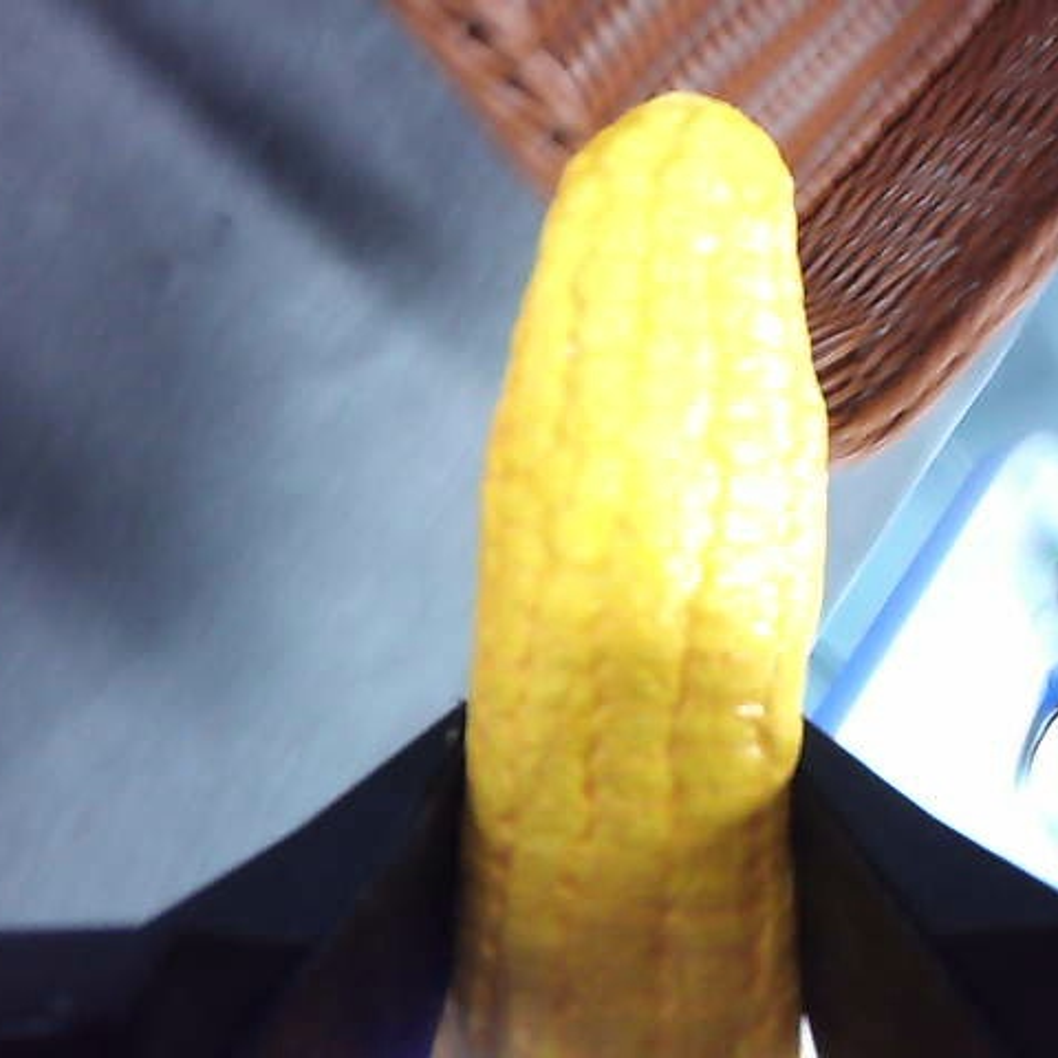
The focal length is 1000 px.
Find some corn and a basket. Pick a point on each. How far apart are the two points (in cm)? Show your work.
Corn: at (657, 446), depth ≈ 10.3 cm
Basket: at (957, 133), depth ≈ 30.2 cm
Offset across the image ≈ 14.8 cm
Depth offset = 30.2 - 10.3 = 19.9 cm
Straight-line distance = √(offset across the image² + depth offset²) = √(14.8² + 19.9²) = 24.8 cm
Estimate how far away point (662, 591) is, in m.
0.102
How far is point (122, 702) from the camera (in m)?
0.272
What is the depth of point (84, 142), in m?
0.294
